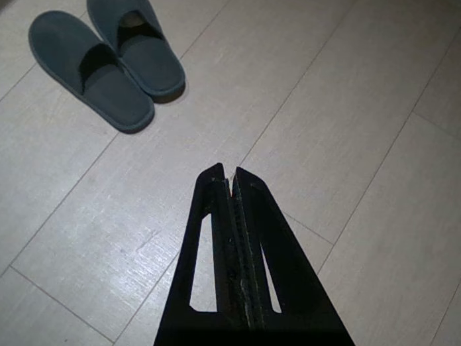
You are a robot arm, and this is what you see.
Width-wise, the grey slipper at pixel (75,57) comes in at 9.8cm.
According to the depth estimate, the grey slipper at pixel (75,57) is 68.9cm from the camera.
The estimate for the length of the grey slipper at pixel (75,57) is 27.7cm.
